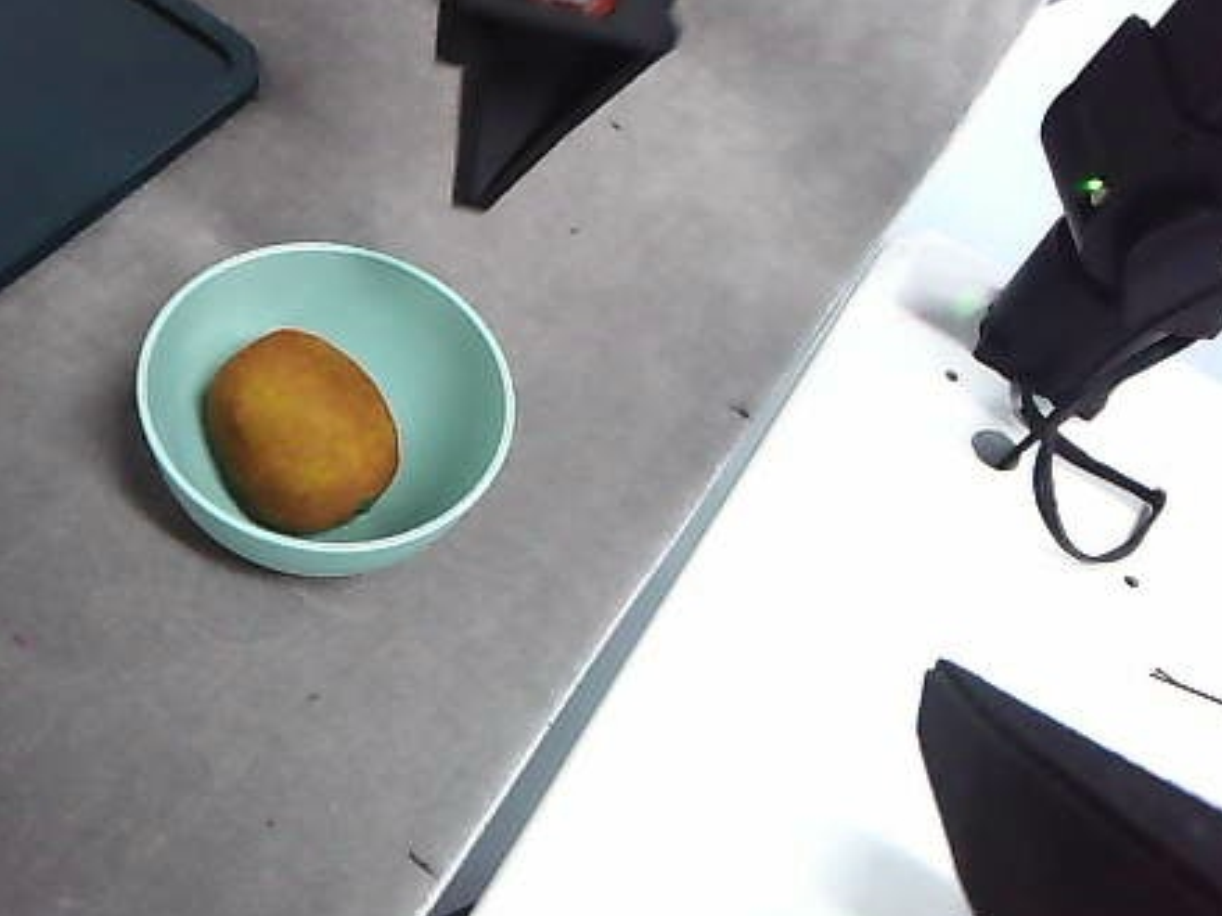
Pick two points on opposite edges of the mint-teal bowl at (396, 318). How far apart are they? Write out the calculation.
Physical size ≈ 12.1 cm
Edge pixels: (199, 524), (441, 282)
Size in pixels = sqrt((441 - 199)^2 + (524 - 282)^2) = 342 px
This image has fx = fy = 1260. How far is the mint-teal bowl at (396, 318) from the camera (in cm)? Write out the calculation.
Depth = focal length * physical size / size in pixels = 1260 * 12.1 / 342 = 44.6 cm
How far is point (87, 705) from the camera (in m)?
0.39
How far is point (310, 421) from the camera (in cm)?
41.0
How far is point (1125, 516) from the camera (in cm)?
51.0
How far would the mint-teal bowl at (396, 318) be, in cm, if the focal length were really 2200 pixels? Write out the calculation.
Depth = focal length * physical size / size in pixels = 2200 * 12.1 / 342 = 77.8 cm
